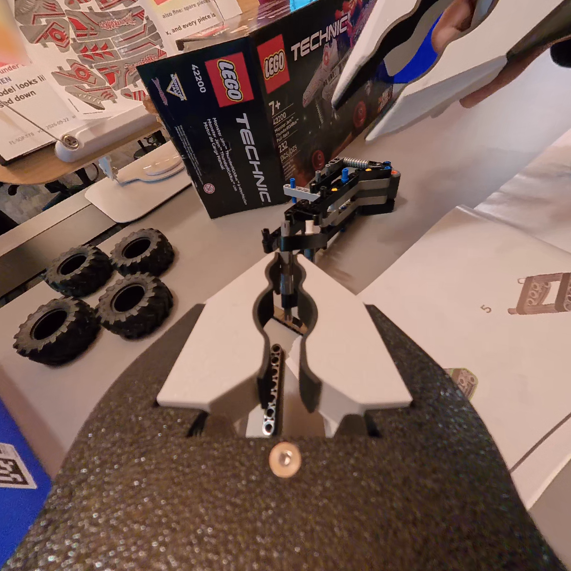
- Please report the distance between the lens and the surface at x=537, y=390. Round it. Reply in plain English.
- The depth is 14 centimeters.
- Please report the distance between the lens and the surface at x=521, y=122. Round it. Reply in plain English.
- The depth is 29 centimeters.
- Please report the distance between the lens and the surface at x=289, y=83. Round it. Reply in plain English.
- The depth is 22 centimeters.
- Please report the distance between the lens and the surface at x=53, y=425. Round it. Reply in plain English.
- The depth is 18 centimeters.
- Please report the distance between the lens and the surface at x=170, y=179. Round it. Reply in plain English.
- The depth is 37 centimeters.
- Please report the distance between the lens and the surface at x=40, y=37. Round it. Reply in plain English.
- The depth is 21 centimeters.
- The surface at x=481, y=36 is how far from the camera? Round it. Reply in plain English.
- 11 centimeters.
